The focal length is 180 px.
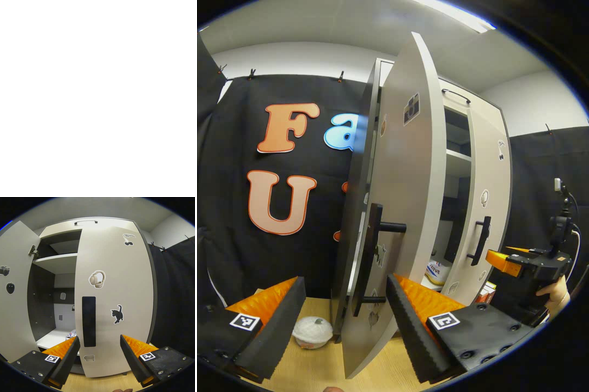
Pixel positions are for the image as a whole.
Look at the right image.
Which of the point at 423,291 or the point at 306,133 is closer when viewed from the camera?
the point at 423,291

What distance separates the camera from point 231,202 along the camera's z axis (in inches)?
22.13

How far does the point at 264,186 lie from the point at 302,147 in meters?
0.276

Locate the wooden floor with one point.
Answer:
[319,370]

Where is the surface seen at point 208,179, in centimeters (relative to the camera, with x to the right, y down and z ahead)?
(-87.4, -10.1, 47.8)

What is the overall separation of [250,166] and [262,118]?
294 millimetres

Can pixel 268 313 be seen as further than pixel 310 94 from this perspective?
No

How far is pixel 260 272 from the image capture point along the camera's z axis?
635 mm

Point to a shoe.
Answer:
(438,271)

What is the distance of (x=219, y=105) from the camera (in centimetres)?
44.5

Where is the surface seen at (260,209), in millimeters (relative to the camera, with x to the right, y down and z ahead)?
(-598, 75, 625)

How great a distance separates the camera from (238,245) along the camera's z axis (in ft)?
1.907

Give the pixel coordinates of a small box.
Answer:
[485, 294]

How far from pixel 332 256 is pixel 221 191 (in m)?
0.698

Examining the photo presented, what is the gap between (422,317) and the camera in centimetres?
8.1

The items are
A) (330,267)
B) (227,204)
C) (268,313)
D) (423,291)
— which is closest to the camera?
(268,313)

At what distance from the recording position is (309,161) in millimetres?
721

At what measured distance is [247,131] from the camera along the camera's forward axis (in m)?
0.569

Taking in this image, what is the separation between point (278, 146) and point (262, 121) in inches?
7.49

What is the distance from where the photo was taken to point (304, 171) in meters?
0.714
